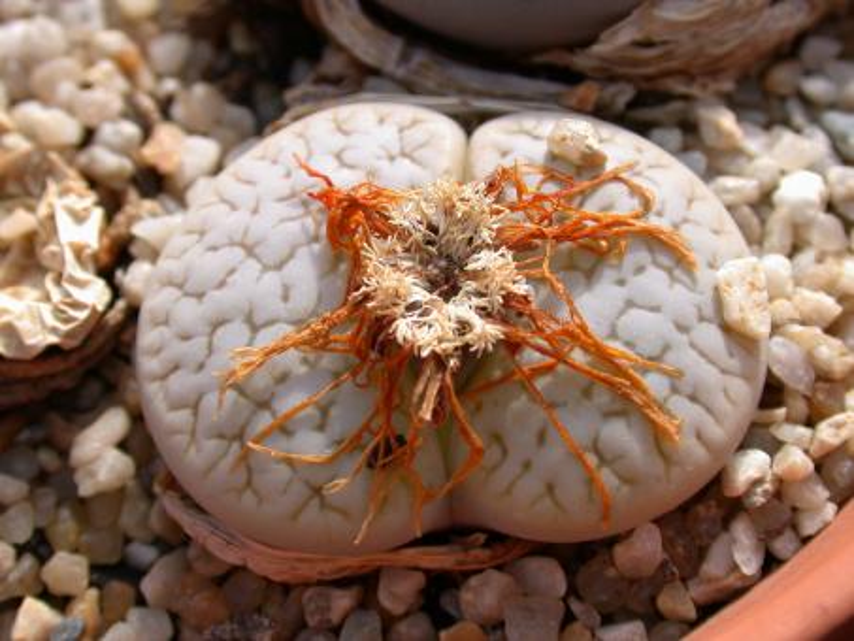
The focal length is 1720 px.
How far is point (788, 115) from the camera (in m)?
0.099
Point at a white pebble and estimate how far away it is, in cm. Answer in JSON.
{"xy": [745, 296], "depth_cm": 8.3}
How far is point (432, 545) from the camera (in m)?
0.085
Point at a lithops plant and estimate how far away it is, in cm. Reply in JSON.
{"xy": [481, 410], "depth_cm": 8.2}
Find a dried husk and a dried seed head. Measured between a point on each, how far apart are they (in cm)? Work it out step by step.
Dried husk: at (327, 562), depth ≈ 8.5 cm
Dried seed head: at (442, 270), depth ≈ 8.0 cm
Gap across the image ≈ 1.5 cm
Depth gap = 8.5 - 8.0 = 0.5 cm
Distance = sqrt(gap across the image^2 + depth gap^2) = sqrt(1.5^2 + 0.5^2) = 1.6 cm
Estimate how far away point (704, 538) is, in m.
0.086
